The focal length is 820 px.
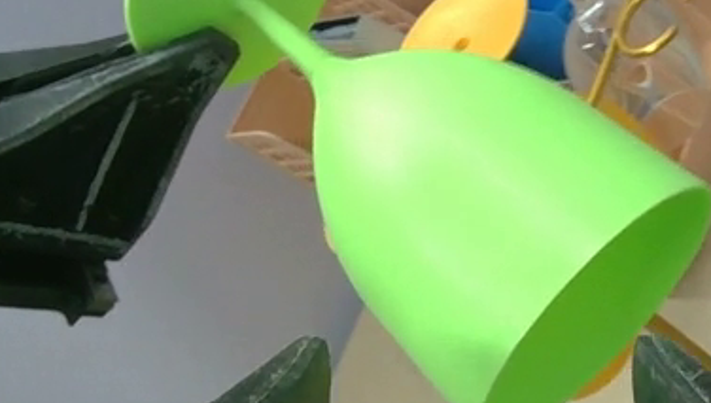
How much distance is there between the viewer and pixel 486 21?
0.373 m

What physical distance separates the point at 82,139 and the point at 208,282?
671mm

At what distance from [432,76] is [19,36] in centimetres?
72.8

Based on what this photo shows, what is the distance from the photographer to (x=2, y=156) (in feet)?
0.866

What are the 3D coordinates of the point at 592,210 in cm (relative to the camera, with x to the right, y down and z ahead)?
(5.0, 0.2, 16.9)

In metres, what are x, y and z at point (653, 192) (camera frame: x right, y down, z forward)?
(0.065, -0.002, 0.174)

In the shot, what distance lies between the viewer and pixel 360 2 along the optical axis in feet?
2.498

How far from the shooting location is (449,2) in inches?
15.77

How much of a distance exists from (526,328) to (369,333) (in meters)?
0.796

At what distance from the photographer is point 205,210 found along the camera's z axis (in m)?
0.929

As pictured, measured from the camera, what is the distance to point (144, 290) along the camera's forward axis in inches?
35.37

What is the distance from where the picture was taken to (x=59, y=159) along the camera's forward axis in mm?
274

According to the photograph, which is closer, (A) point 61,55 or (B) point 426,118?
(B) point 426,118

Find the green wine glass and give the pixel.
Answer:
(486,231)

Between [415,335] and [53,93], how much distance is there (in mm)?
141

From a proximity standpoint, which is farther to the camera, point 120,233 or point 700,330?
point 700,330

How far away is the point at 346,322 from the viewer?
101.0 cm

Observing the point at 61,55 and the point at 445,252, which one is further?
the point at 61,55
